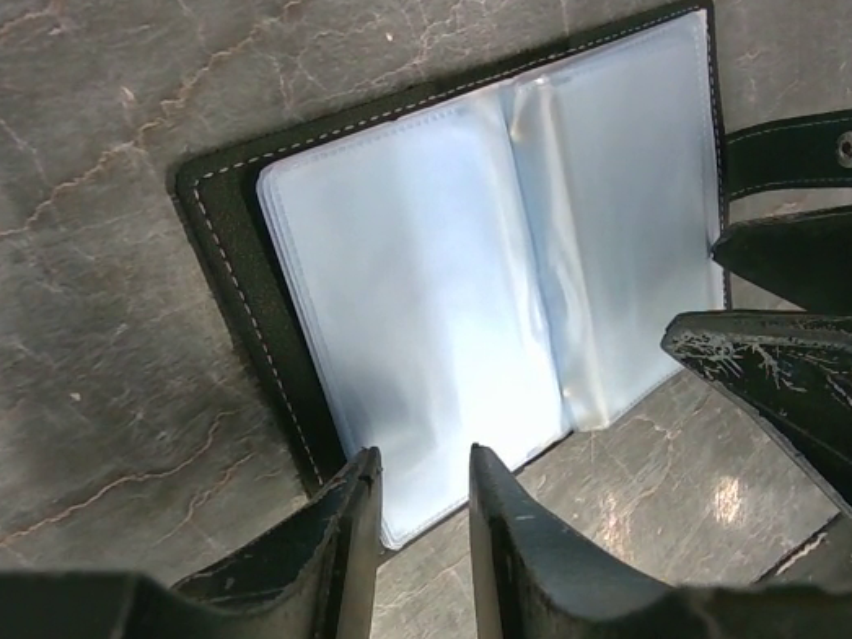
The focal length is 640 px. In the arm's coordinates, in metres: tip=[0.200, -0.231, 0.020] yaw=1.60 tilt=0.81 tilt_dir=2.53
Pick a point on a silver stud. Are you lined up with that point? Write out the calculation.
Silver stud: at (851, 149)
Spot straight below the gripper: (405, 458)
Offset right in the picture ≈ 0.125 m
Offset up in the picture ≈ 0.076 m
Picture right, in the arm's axes = (cos(yaw), sin(yaw)) = (cos(1.60), sin(1.60)) = (-0.029, 1.000)
Picture up, in the arm's axes = (-sin(yaw), cos(yaw)) = (-1.000, -0.029)
Move = offset right · picture right + offset up · picture up = 0.125 · (-0.029, 1.000) + 0.076 · (-1.000, -0.029) = (-0.080, 0.123) m
Goal = tip + move = (0.200, -0.231) + (-0.080, 0.123) = (0.120, -0.108) m
Length of the move = √((-0.080)² + 0.123²) = 0.147 m
Lined up (within 0.02 m)? 0.147 ≥ 0.02, so no
